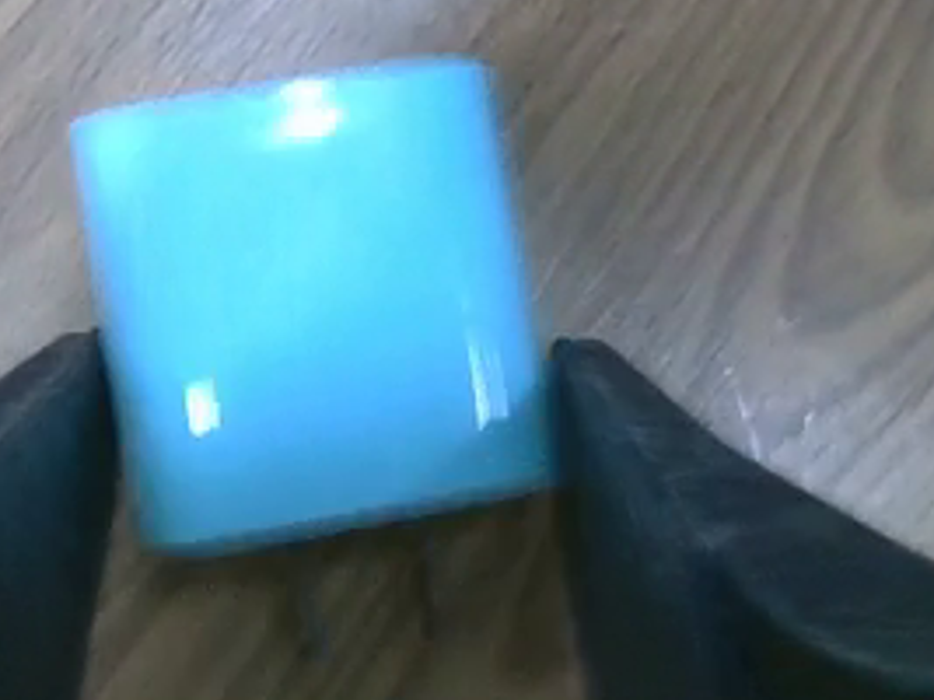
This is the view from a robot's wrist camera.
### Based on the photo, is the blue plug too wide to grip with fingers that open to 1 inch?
yes

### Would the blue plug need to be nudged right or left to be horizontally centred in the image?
right

